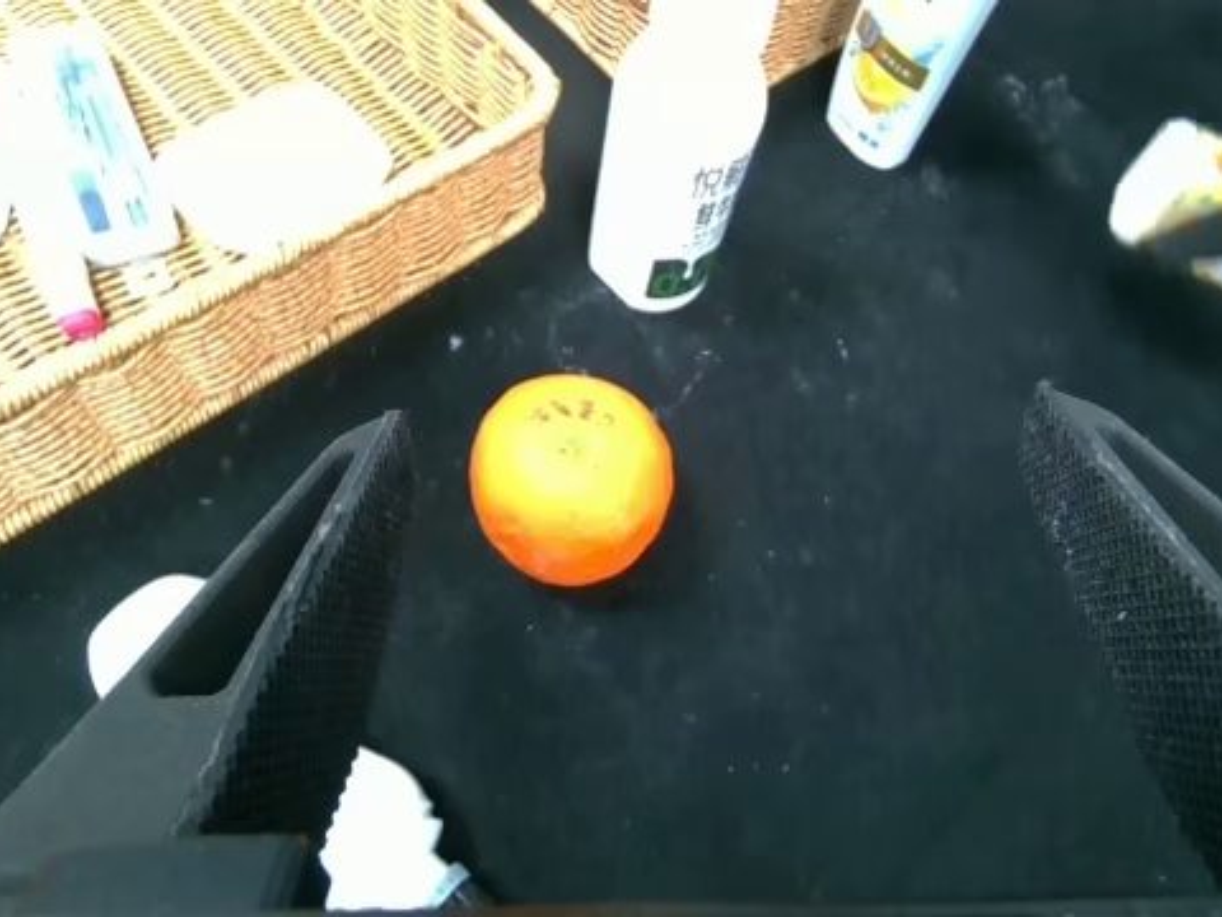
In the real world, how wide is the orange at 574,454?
2.7 inches

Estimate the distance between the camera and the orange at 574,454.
10.5 inches

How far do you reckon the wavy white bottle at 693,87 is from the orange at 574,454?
5.4 inches

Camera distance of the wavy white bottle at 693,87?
11.3 inches

